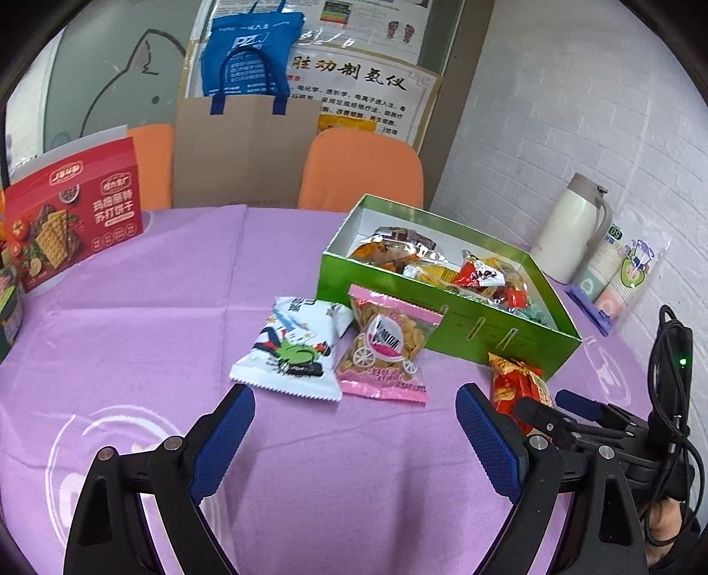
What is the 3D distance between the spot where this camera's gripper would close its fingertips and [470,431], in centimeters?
6.0

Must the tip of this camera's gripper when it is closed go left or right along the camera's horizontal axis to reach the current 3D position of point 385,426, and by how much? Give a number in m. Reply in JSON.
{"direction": "right", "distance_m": 0.022}

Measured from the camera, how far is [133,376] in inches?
6.19

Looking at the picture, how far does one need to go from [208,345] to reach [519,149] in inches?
37.53

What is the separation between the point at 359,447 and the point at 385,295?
12.1cm

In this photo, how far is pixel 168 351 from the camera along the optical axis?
18.5cm

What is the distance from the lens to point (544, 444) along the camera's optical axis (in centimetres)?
6.4

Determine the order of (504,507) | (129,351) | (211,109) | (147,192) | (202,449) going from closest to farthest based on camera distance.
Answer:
1. (202,449)
2. (504,507)
3. (129,351)
4. (211,109)
5. (147,192)

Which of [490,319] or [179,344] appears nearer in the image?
[179,344]

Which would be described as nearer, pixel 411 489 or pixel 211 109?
pixel 411 489

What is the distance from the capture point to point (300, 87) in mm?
718

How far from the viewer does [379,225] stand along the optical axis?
0.40m

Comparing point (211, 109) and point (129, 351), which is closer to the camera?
point (129, 351)

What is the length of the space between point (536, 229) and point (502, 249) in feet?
1.38

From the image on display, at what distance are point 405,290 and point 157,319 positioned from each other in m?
0.23

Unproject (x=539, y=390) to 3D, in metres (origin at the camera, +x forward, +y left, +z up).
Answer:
(0.194, -0.163, -0.071)

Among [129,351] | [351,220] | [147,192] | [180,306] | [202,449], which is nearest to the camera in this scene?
[202,449]

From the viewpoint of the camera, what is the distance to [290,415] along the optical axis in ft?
0.58

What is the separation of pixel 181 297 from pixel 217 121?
2.030 ft

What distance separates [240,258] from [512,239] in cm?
78.2

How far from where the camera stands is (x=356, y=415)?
189mm

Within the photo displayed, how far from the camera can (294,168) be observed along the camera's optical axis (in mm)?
709

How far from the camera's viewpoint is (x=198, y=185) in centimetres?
62.9

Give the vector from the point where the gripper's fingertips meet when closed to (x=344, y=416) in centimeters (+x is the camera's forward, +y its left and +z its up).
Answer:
(5.5, 0.8, -4.1)

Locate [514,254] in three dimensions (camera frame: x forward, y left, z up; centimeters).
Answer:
(37.6, -25.3, 8.9)

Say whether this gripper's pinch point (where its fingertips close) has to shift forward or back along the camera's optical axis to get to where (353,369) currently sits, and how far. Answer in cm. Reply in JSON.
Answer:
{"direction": "forward", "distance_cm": 6.7}

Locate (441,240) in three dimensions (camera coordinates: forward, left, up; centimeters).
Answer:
(39.2, -13.1, 10.7)
